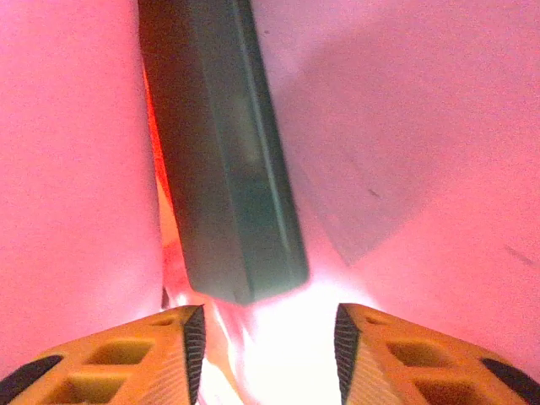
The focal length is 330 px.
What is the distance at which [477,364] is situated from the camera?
0.061 metres

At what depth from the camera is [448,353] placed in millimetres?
66

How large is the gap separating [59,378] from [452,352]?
74 mm

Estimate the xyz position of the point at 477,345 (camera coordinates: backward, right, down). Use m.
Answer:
(-0.069, 0.044, 0.030)

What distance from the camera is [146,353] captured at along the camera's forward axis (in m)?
0.069

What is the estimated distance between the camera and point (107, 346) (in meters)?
0.071

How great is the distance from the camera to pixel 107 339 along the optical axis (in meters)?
0.071

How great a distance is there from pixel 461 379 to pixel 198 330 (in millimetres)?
63

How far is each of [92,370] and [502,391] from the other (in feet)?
0.230

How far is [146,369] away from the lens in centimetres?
6.0

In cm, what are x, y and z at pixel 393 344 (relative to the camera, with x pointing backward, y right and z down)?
(-7.0, 2.6, 3.0)

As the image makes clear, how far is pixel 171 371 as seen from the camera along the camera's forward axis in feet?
0.232

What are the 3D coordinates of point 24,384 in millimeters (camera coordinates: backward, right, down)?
(-56, -41, 31)

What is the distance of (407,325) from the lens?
0.077m

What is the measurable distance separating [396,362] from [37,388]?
6.3 centimetres

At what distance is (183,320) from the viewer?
3.18 inches
